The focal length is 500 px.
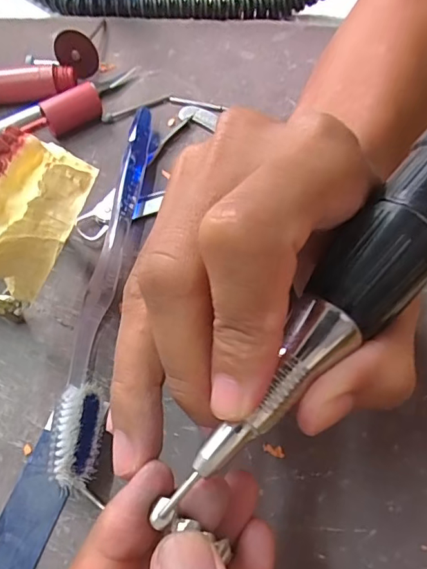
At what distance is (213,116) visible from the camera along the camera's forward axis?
27.6cm

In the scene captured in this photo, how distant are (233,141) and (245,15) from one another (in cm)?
21.4

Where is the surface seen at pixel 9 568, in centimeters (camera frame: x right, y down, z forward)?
(-7.4, 10.3, 16.7)

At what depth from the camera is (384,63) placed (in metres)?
0.225

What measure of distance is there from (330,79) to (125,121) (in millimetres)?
108

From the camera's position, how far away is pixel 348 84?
0.226 metres

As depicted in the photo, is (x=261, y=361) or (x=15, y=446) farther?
(x=15, y=446)

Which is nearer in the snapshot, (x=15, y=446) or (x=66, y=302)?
(x=15, y=446)

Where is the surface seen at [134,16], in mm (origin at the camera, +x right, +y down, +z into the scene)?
(-49, -161, 318)

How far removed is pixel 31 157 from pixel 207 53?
0.575ft

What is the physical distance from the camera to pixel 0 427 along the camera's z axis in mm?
194

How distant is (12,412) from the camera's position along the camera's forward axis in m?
0.197

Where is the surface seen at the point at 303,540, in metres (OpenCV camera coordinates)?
(0.032, 0.093, 0.172)

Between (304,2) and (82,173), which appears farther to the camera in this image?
(304,2)

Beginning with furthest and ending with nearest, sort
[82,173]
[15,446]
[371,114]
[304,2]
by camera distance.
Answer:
[304,2] → [371,114] → [15,446] → [82,173]

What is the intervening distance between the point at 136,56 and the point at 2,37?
0.283ft

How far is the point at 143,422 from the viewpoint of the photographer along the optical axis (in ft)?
0.411

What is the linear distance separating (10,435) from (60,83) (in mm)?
190

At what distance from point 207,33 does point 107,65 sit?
65 millimetres

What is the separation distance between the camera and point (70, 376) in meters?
0.205

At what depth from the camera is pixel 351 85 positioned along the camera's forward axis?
0.738 ft

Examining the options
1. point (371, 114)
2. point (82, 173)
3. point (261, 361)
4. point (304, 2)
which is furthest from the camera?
point (304, 2)

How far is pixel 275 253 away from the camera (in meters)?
0.104
